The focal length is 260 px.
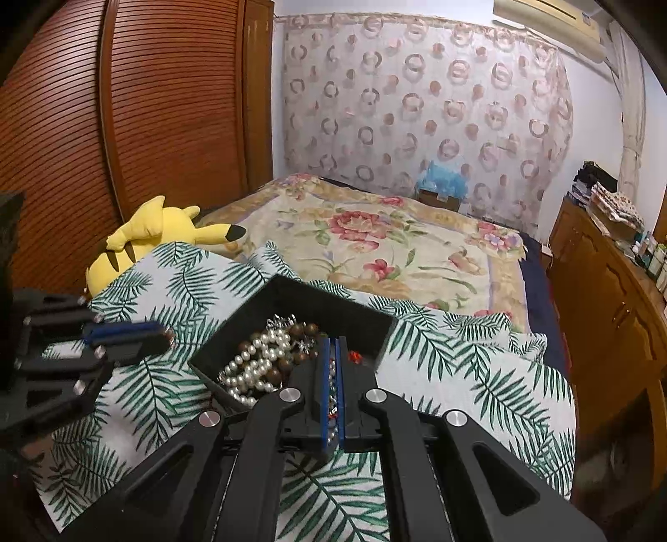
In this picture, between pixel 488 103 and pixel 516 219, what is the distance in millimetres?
885

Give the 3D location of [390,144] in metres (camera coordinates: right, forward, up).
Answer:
(0.444, 1.720, 1.034)

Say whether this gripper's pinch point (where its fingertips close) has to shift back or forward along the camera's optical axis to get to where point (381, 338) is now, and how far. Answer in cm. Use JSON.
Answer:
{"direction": "forward", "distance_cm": 9.7}

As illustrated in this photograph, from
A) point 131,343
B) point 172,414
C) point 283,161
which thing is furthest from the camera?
point 283,161

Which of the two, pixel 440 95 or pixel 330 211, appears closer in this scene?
pixel 330 211

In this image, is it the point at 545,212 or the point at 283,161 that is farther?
the point at 283,161

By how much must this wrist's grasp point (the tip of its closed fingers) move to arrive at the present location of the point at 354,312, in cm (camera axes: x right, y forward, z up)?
(1.9, 10.1, 0.8)

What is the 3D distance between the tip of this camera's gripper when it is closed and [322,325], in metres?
0.124

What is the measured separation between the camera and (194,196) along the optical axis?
1014 millimetres

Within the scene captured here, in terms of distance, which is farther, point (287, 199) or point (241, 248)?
point (287, 199)

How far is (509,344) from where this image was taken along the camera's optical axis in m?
0.468

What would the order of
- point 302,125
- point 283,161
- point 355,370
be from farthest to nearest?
point 283,161 → point 302,125 → point 355,370

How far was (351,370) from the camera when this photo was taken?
3.71 inches

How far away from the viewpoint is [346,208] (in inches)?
47.35

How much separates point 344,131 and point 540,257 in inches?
64.91

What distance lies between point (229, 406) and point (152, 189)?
0.989 meters

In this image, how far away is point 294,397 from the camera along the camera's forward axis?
0.252ft

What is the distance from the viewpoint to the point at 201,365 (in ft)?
0.607

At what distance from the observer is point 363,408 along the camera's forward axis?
0.248 feet

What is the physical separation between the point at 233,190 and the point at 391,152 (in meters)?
1.216

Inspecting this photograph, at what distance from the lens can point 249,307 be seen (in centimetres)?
23.1

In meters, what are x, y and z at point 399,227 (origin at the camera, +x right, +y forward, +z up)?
(0.290, 1.073, 0.233)

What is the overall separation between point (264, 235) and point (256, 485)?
0.964 m

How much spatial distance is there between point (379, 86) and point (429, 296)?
1652mm

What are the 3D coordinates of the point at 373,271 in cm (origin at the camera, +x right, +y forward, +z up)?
(13.3, 81.6, 3.1)

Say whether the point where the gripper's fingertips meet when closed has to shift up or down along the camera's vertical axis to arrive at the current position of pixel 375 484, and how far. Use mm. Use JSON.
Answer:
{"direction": "down", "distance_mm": 123}

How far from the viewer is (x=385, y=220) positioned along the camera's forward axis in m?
1.115
